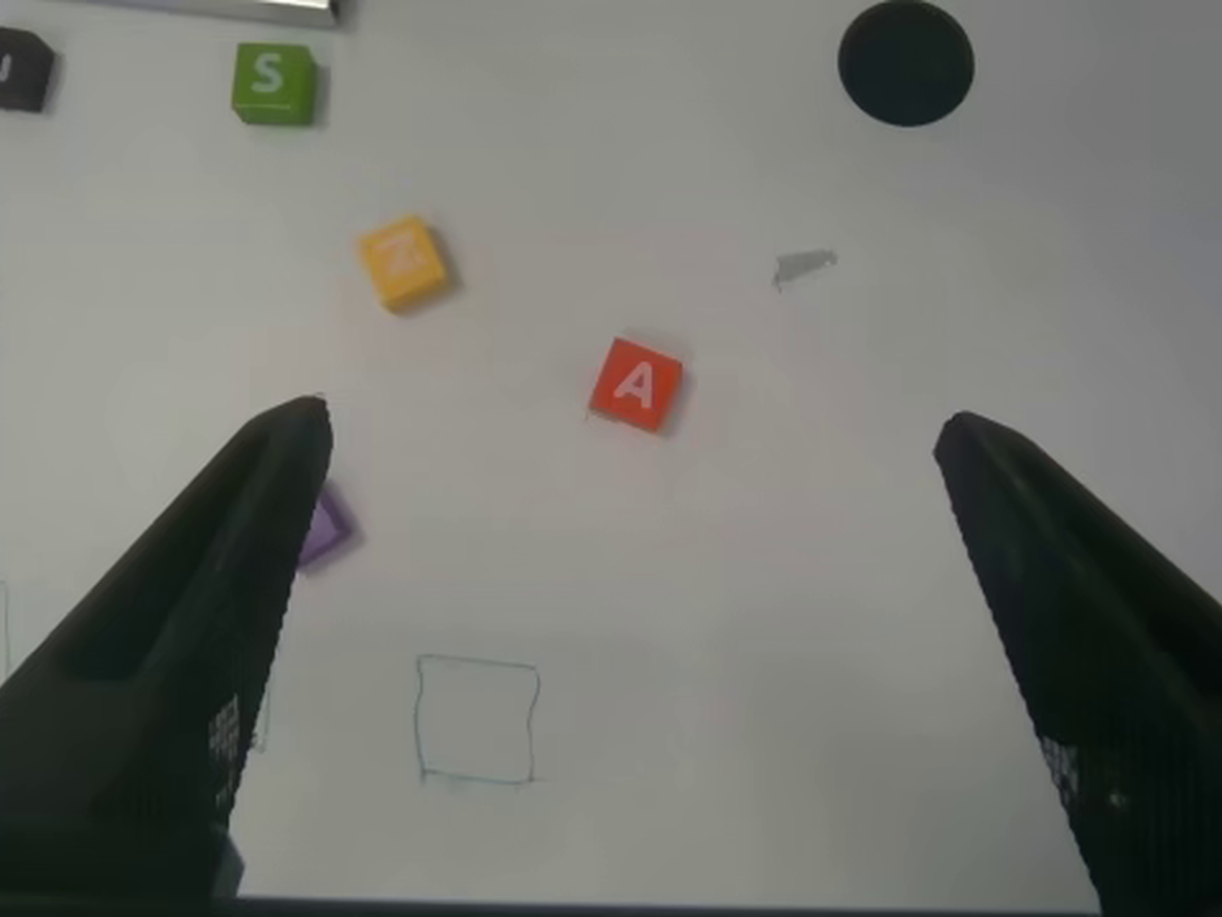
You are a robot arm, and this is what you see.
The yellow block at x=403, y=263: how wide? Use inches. ~1.2 in.
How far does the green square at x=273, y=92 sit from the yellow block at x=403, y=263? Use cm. ~9.4 cm.
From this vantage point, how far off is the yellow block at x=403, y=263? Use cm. ~34.0 cm.
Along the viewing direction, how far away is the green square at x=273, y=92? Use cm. ~34.7 cm.
